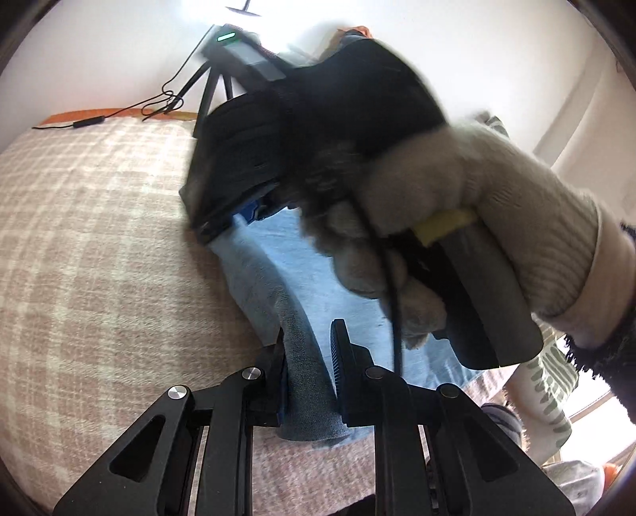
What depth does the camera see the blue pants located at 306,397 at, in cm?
9.5 cm or so.

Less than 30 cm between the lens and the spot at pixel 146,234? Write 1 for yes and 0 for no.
1

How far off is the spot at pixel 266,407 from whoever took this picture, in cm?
Roughly 6.7 cm from the viewpoint.

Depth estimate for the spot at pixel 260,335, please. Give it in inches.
Its depth is about 5.9 in.

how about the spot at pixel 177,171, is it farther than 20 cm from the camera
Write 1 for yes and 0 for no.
1

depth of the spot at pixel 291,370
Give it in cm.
10.0 cm or so.

